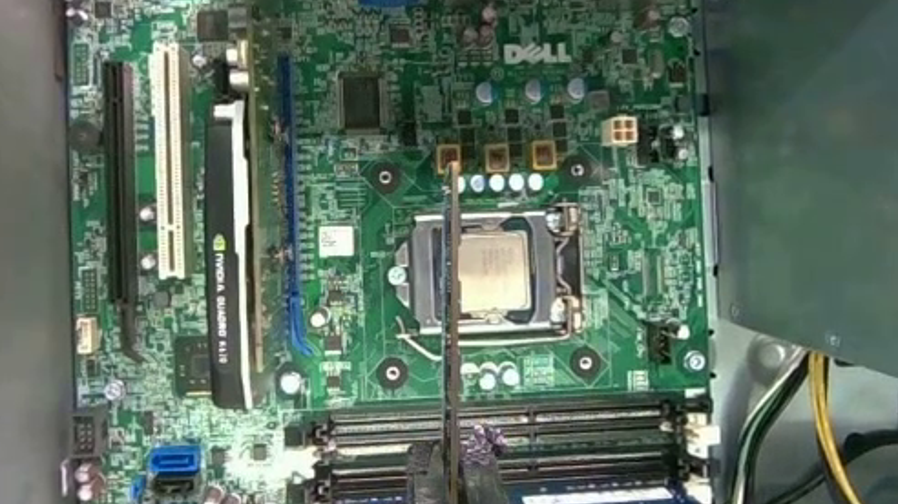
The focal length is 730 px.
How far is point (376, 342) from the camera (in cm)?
27.8
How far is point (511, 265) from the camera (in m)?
0.27
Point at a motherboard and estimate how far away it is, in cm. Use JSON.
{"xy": [269, 125], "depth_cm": 22.8}
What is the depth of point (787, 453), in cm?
29.3
